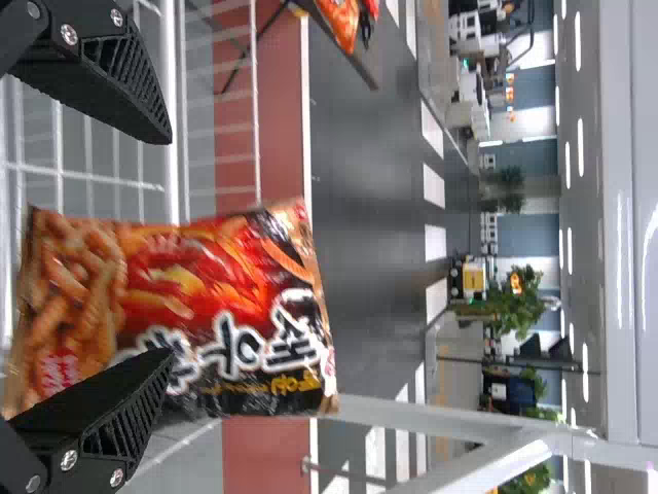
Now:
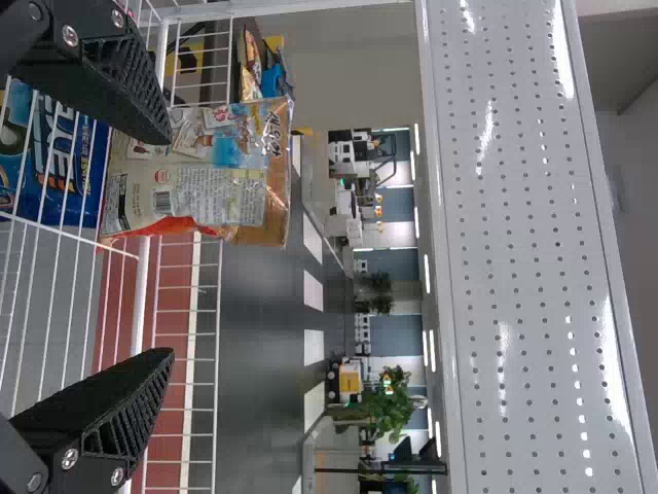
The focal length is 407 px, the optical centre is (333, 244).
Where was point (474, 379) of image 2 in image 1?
out of view
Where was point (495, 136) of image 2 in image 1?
out of view
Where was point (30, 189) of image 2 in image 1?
out of view
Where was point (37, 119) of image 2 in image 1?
out of view
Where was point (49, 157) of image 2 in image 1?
out of view
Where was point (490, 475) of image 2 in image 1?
out of view
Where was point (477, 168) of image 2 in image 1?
out of view
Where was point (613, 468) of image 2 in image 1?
out of view
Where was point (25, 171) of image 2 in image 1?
out of view
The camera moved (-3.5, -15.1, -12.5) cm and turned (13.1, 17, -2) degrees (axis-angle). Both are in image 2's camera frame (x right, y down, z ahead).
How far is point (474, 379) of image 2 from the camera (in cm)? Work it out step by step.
Match in image 1: out of view, so can't triangulate
Depth by eye ≈ 40.7 cm
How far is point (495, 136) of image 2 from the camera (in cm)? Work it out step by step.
Match in image 1: out of view, so can't triangulate
Depth by eye ≈ 47.0 cm
